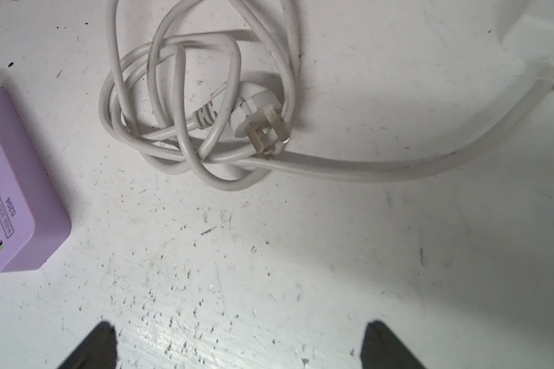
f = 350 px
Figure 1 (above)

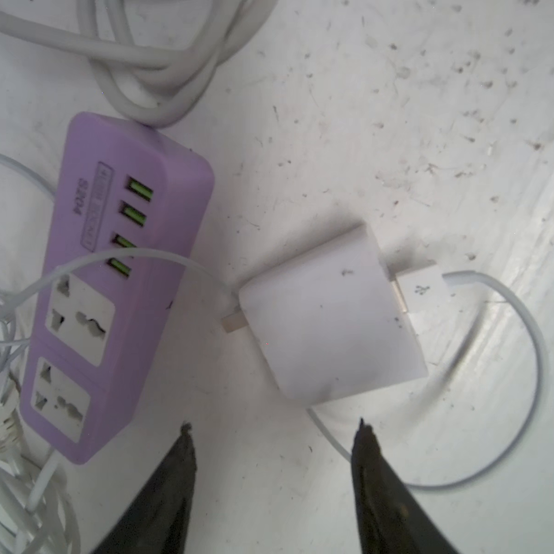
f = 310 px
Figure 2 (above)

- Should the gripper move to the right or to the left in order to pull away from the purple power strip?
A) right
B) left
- A
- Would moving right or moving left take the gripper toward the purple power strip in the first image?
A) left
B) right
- A
